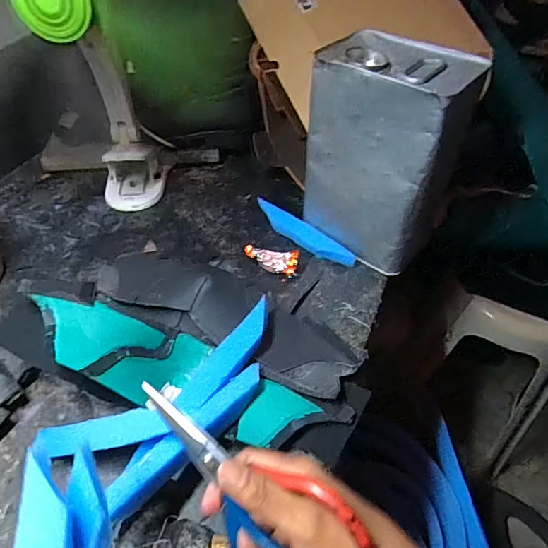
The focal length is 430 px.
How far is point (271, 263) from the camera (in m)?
0.547
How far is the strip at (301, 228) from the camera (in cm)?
59.3
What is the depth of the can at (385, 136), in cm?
52.4
